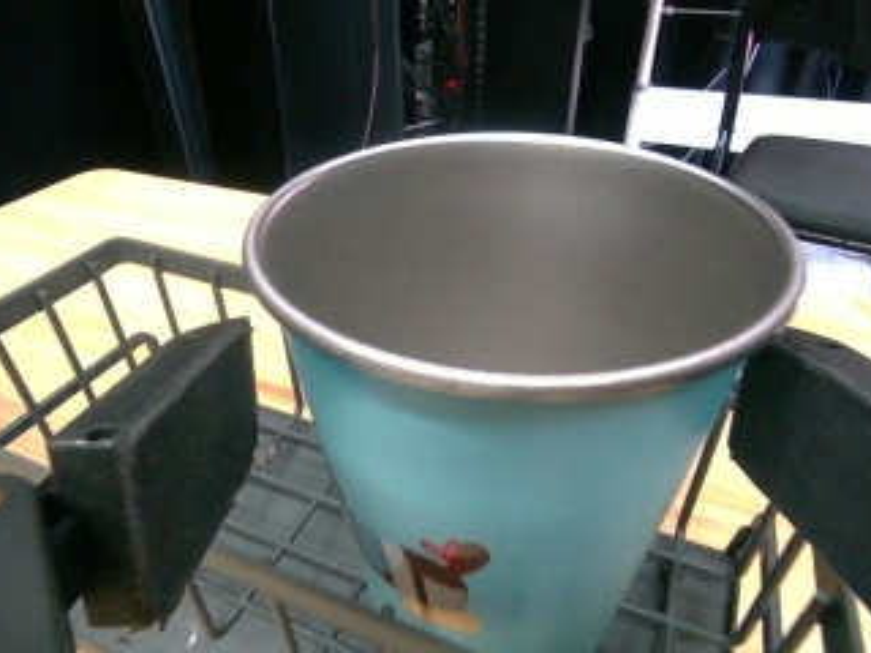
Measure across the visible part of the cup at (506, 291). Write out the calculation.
True span ≈ 9.5 cm
Endpoints: (359, 549), (593, 140)
Span in pixels = sqrt((593 - 359)^2 + (549 - 140)^2) = 471 px
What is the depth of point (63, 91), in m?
1.205
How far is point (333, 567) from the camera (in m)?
0.185
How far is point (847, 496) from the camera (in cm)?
7.0
